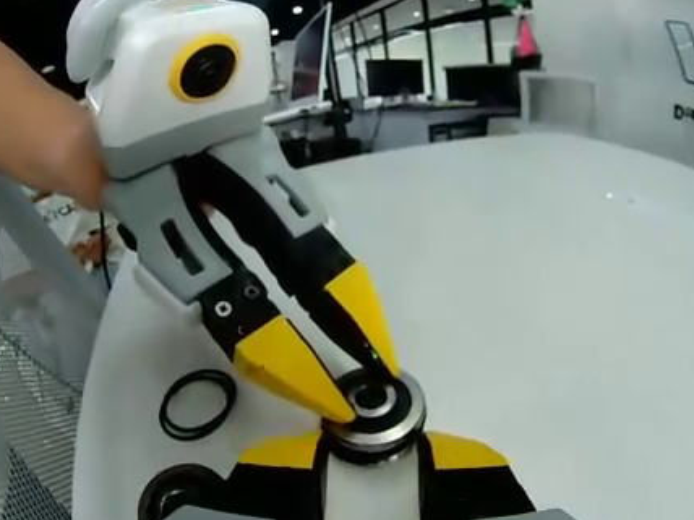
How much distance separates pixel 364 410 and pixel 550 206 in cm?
33.3

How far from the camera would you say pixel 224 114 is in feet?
0.366

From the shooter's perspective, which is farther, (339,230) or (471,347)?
(339,230)

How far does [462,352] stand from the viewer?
16.9cm

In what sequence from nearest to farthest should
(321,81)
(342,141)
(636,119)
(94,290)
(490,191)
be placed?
(94,290) < (490,191) < (321,81) < (342,141) < (636,119)

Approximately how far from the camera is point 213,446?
0.132 meters

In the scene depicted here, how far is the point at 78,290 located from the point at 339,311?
11.75 inches

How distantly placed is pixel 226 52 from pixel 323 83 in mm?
640

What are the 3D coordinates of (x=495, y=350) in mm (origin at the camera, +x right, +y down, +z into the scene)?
(78, 48, 165)

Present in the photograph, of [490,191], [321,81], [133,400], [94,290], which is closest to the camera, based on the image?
[133,400]

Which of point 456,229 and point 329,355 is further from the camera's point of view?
point 456,229

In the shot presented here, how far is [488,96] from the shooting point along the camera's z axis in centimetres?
258.8

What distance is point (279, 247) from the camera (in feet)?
0.459

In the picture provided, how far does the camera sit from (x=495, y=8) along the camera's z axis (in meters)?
2.514

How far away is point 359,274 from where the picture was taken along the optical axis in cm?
14.0

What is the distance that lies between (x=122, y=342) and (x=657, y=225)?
528mm

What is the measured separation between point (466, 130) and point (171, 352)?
218.8 centimetres

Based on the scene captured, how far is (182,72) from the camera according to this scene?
3.38 inches

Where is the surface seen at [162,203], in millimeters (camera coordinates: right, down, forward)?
(-71, -22, 117)

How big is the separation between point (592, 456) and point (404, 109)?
226.5 centimetres

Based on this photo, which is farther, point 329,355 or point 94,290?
point 94,290

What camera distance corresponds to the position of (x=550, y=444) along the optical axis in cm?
10.9

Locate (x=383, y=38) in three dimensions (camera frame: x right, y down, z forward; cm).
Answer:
(43.3, -296.8, 386.6)
